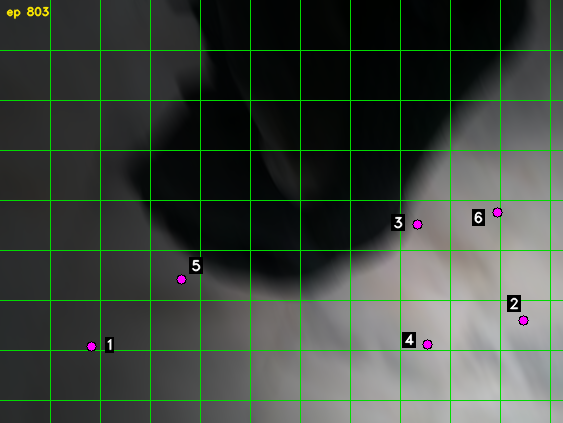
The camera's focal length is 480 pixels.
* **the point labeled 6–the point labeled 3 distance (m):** 0.120
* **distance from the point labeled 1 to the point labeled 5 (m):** 0.158
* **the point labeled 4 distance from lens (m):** 0.695
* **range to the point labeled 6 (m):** 0.660
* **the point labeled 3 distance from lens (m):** 0.656
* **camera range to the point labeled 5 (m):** 0.650
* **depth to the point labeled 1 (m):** 0.661
